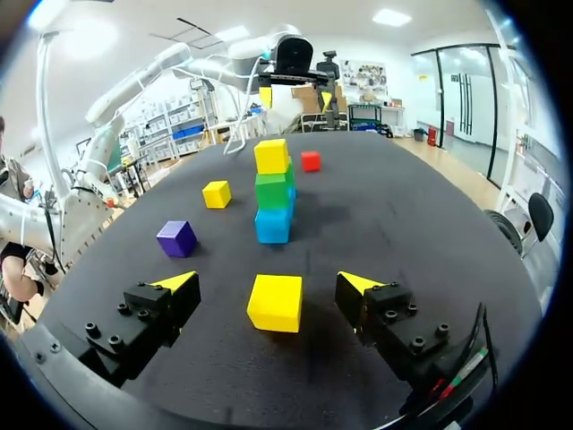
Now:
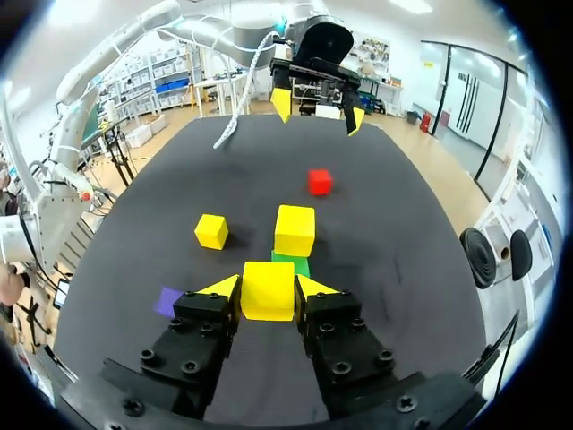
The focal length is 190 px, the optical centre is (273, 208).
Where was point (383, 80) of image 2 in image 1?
[385, 103]
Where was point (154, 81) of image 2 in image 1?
[170, 127]
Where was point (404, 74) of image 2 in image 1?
[403, 94]
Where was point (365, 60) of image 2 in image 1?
[365, 87]
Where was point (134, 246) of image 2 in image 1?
[150, 217]
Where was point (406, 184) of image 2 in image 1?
[396, 159]
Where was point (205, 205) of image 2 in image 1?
hidden
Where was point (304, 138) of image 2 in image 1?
[302, 144]
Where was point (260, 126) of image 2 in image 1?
hidden
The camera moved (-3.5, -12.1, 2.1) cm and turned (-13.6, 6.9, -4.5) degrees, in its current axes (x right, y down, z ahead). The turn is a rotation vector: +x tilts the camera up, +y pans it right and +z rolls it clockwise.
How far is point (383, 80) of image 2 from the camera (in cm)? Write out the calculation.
Match in image 1: (385, 103)
Lens distortion: too large to triangulate
Estimated depth ≈ 306.6 cm
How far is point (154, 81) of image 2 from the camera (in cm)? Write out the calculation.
Match in image 1: (170, 127)
Lens distortion: too large to triangulate
Estimated depth ≈ 309.3 cm
